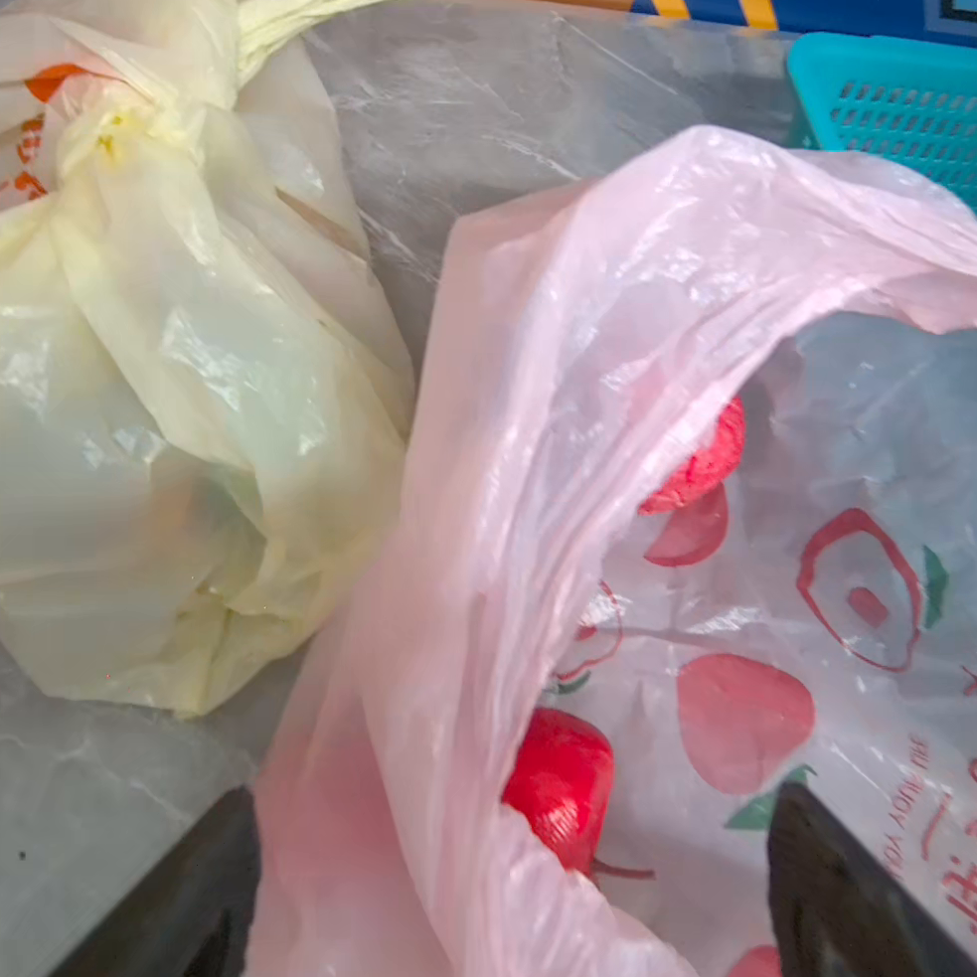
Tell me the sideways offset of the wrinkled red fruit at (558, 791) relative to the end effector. right by 1.2 centimeters
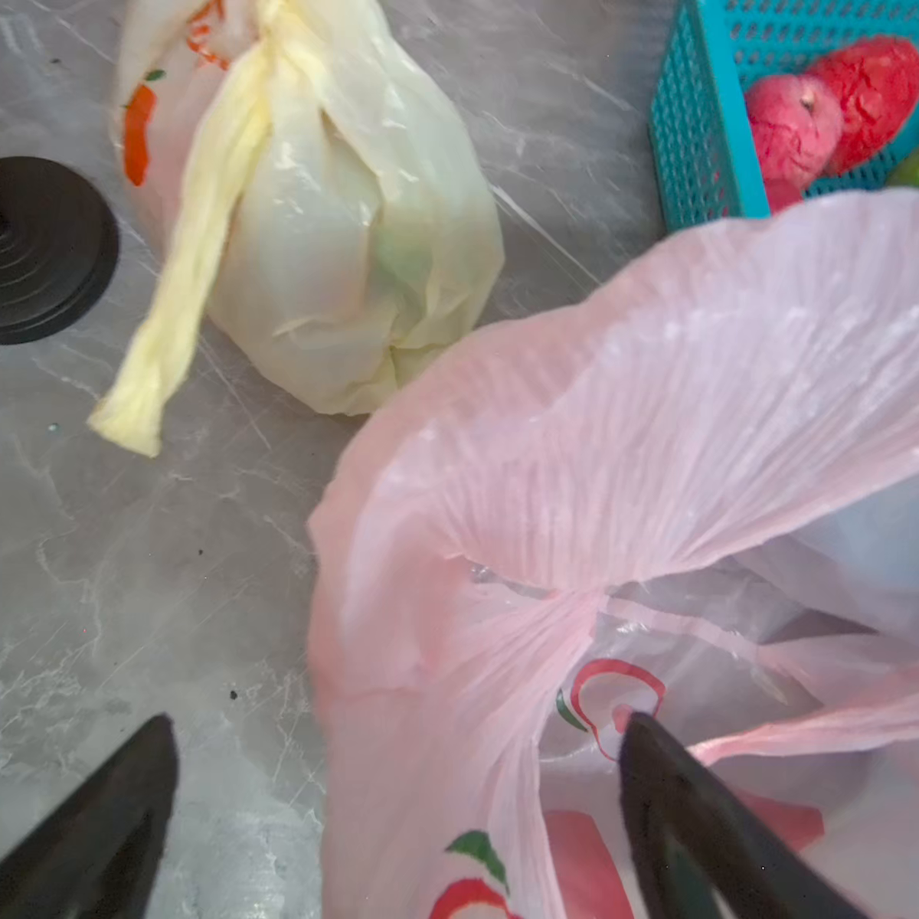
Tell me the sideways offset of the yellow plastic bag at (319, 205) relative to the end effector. left by 3.4 centimeters
